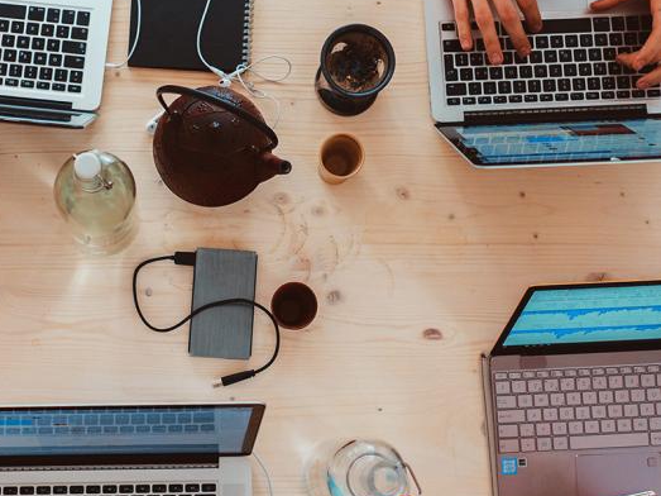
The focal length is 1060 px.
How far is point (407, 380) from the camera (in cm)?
131.2
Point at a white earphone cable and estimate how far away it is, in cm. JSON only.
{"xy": [200, 29], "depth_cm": 134.9}
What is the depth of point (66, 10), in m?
1.322
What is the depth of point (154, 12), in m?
1.349
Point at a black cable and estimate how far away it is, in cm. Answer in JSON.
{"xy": [204, 308], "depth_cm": 130.3}
